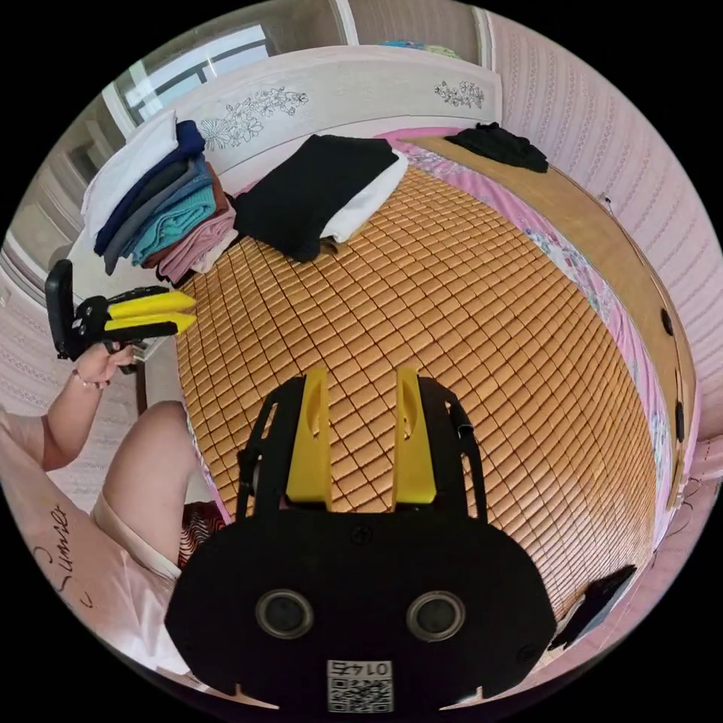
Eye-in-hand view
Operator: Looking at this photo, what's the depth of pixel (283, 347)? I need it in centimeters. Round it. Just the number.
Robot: 34
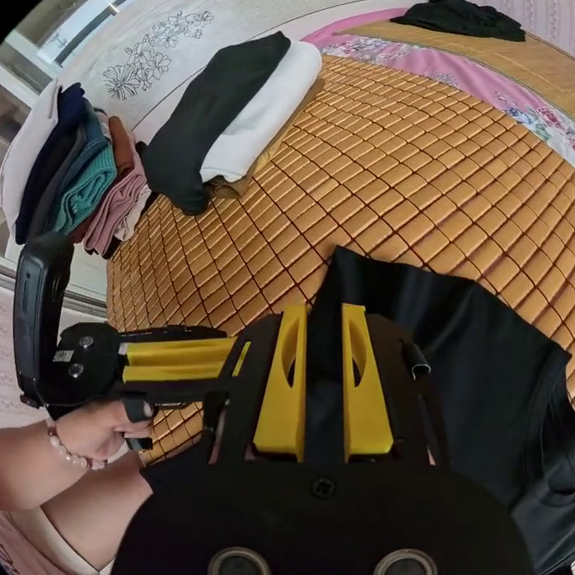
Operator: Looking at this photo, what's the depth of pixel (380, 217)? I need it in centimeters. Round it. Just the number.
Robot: 24
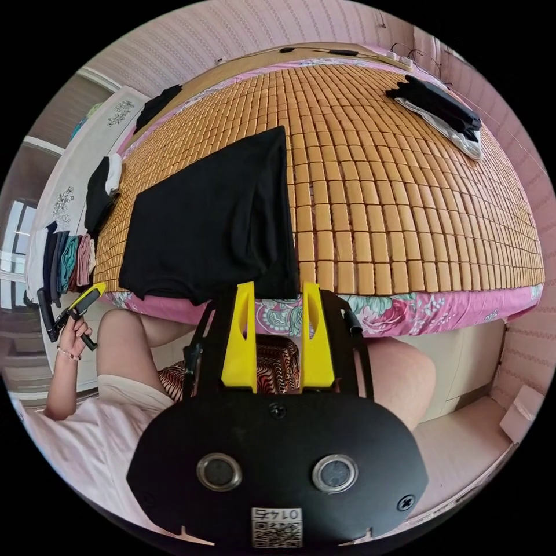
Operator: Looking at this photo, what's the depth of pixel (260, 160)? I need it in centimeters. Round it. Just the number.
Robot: 24
